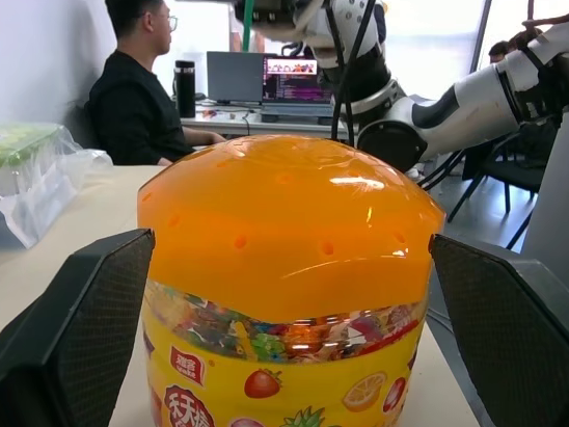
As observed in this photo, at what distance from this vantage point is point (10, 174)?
48.8cm

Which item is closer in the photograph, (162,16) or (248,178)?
(248,178)

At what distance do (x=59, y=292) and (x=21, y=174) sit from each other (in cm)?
52.3

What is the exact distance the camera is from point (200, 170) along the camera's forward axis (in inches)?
5.99

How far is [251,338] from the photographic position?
13.0 centimetres

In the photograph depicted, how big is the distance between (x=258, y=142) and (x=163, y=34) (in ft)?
3.95

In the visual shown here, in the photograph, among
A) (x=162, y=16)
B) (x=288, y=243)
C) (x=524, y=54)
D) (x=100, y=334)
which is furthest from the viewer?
(x=162, y=16)

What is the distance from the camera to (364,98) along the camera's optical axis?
403 millimetres

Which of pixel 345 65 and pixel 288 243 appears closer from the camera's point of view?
pixel 288 243

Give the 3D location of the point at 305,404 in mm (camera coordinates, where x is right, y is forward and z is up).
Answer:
(7, 139, -65)

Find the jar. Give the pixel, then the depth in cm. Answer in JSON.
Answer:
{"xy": [288, 228], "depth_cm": 12.6}

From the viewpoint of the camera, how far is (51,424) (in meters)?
0.06

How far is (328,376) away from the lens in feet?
0.45

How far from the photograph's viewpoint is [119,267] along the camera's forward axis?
7.7 cm

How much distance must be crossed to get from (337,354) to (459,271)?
0.06m

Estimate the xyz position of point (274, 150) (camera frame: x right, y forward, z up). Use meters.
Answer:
(-0.004, 0.162, 0.025)

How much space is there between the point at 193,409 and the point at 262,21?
0.29 m

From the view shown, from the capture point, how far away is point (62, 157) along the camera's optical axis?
0.60 meters

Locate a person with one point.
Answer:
[137,82]
